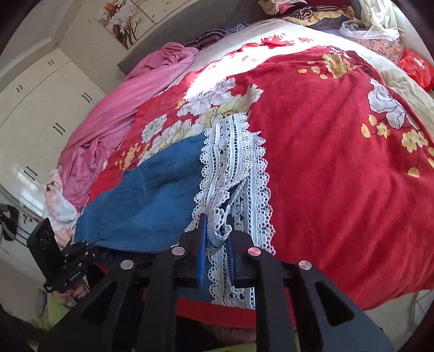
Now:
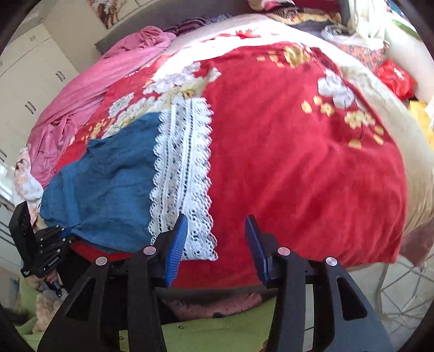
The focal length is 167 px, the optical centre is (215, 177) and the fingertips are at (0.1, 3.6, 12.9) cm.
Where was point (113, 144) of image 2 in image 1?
[151, 168]
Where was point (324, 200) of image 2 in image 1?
[389, 244]
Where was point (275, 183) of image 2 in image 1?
[344, 230]
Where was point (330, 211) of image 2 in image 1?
[393, 254]
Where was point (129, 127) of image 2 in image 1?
[168, 149]
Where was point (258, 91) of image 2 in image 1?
[312, 113]
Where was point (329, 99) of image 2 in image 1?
[382, 117]
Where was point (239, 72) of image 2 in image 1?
[283, 89]
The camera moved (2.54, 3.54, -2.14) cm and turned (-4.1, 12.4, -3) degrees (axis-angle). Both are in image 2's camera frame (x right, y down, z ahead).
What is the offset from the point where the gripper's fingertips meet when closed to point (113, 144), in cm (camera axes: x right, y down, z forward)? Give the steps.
Same point in image 1: (151, 168)
Lens distortion: too large to triangulate
Estimated depth ≈ 23.7 cm
Right of the camera ≈ -17.1 cm
Down from the camera ≈ -5.5 cm
Offset = (right, down, depth) - fingertips = (-17.1, -5.5, 23.7) - (0.1, 3.6, 12.9) = (-17.2, -9.1, 10.8) cm
Would the fingertips close on that exact spot? no
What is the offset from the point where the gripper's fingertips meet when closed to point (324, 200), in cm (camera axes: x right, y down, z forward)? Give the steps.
Same point in image 1: (389, 244)
Lens distortion: too large to triangulate
Estimated depth ≈ 12.6 cm
Right of the camera ≈ 9.9 cm
Down from the camera ≈ 2.1 cm
Offset = (right, down, depth) - fingertips = (9.9, 2.1, 12.6) - (0.1, 3.6, 12.9) = (9.8, -1.5, -0.3) cm
Would the fingertips close on that exact spot? no
